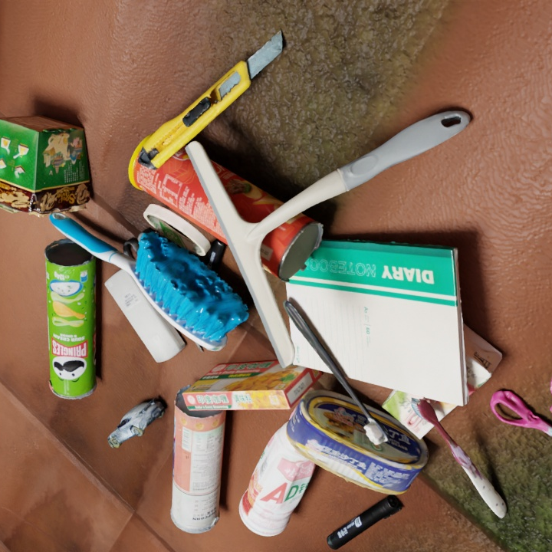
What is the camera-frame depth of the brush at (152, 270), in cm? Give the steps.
Edge pixels: (53, 212), (219, 351)
True size parallel to the image plane ≈ 26.5 cm
Size in pixels = √((219 - 53)² + (351 - 212)²) = 217 px
Focal length ≈ 700 px
Depth = focal length × true size / size in pixels = 700 × 26.5 / 217 = 85.5 cm
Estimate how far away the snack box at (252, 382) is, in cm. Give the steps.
Edge pixels: (185, 387), (312, 387)
True size parallel to the image plane ≈ 15.0 cm
Size in pixels = 312 - 185 = 127 px
Depth = focal length × true size / size in pixels = 700 × 15.0 / 127 = 82.7 cm
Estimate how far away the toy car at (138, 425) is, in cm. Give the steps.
Edge pixels: (110, 446), (160, 398)
True size parallel to the image plane ≈ 10.1 cm
Size in pixels = √((160 - 110)² + (446 - 398)²) = 69 px
Depth = focal length × true size / size in pixels = 700 × 10.1 / 69 = 102.5 cm
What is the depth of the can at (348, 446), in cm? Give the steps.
Edge pixels: (293, 410), (419, 473)
True size parallel to the image plane ≈ 15.3 cm
Size in pixels = √((419 - 293)² + (473 - 410)²) = 141 px
Depth = focal length × true size / size in pixels = 700 × 15.3 / 141 = 76.0 cm
